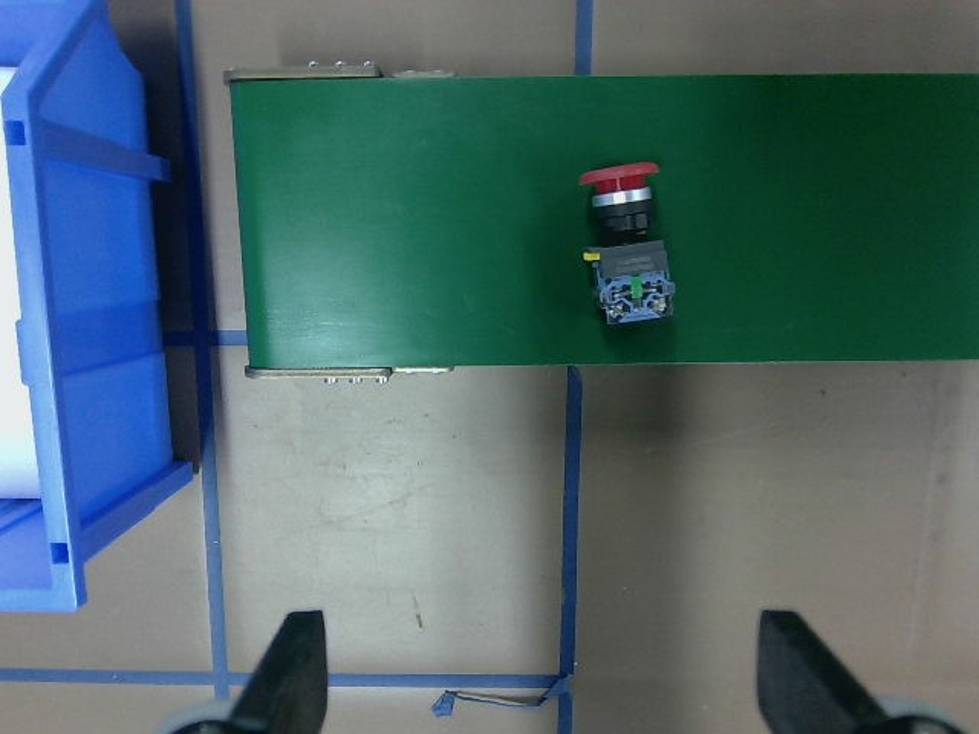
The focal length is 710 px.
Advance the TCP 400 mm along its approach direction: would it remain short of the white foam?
Nope.
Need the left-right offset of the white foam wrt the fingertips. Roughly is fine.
For the white foam: 309 mm left.
